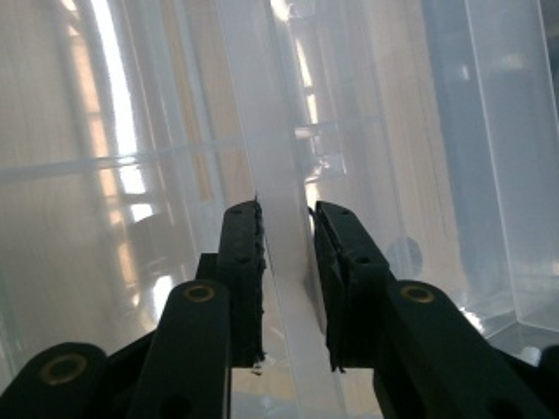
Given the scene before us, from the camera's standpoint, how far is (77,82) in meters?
0.232

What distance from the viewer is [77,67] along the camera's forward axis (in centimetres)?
23.2

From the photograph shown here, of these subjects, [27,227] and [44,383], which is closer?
[44,383]

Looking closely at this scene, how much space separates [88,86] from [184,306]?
0.218 meters

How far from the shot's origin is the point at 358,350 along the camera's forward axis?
0.271 ft

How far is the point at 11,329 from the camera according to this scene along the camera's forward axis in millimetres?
212

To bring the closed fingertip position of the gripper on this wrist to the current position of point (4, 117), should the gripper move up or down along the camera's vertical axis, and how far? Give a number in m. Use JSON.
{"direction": "up", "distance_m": 0.062}

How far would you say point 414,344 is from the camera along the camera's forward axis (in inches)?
2.46

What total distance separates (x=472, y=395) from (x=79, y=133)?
9.71 inches

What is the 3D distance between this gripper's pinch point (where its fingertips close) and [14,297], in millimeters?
194

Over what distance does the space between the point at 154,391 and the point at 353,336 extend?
45 millimetres

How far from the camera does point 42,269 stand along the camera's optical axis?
0.721 ft

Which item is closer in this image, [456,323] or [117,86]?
[456,323]

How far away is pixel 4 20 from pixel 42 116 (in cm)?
6.2

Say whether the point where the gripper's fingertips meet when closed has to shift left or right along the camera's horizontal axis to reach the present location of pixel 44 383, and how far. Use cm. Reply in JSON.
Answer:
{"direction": "left", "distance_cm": 3.5}

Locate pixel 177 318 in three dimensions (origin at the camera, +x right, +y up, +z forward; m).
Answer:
(-0.018, -0.019, 0.065)

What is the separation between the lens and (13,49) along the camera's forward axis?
22.1 cm

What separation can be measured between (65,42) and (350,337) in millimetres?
251

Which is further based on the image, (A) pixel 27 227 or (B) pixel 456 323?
(A) pixel 27 227

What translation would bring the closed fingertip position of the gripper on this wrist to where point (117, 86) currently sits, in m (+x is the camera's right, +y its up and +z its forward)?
(-0.105, 0.086, 0.124)

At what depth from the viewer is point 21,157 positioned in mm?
219

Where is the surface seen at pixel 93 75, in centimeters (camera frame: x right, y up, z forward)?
(-11.9, 8.6, 23.4)

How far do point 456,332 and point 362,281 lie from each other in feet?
0.063

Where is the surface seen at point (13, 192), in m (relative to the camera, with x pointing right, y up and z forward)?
(-0.160, 0.010, 0.217)

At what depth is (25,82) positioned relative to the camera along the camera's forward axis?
0.731 feet
